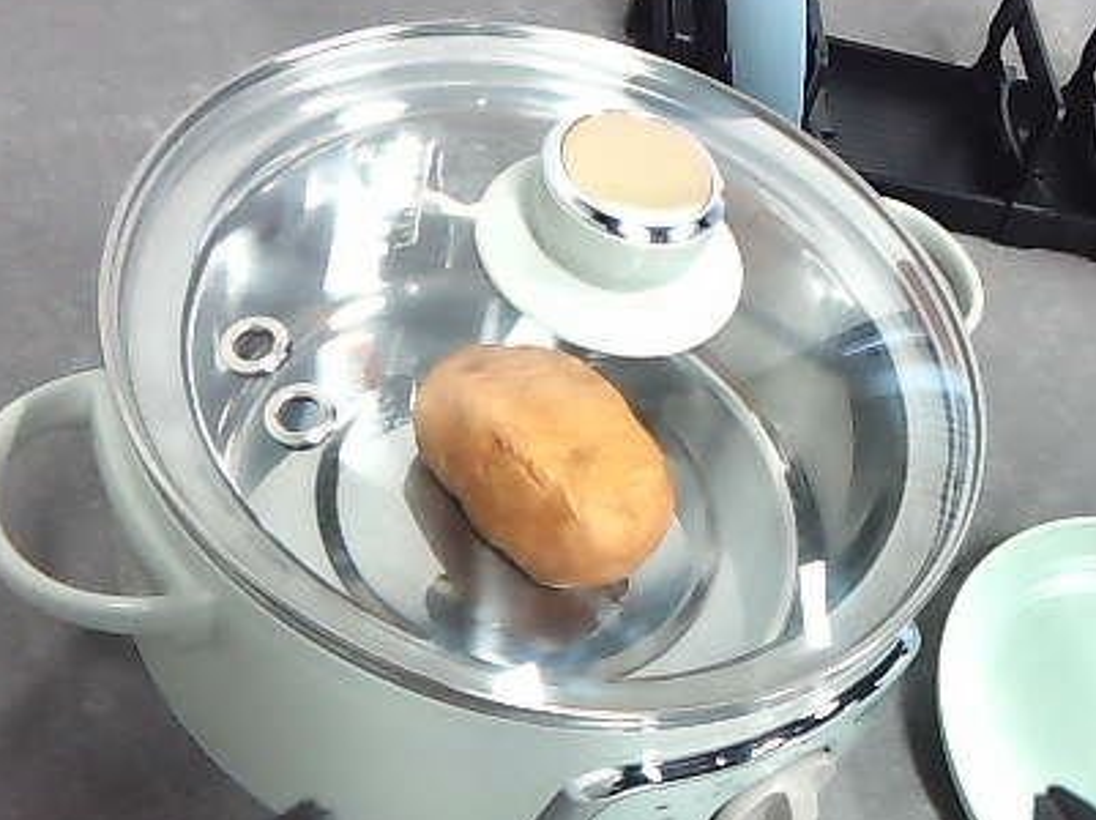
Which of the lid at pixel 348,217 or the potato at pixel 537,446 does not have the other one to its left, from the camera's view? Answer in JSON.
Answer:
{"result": "the lid"}
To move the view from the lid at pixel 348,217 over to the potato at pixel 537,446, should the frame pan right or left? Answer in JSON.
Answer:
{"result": "right"}
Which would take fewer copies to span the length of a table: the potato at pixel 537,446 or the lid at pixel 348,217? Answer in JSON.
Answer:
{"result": "the lid"}
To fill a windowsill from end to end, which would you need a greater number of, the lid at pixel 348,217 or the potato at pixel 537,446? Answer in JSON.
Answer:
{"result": "the potato"}
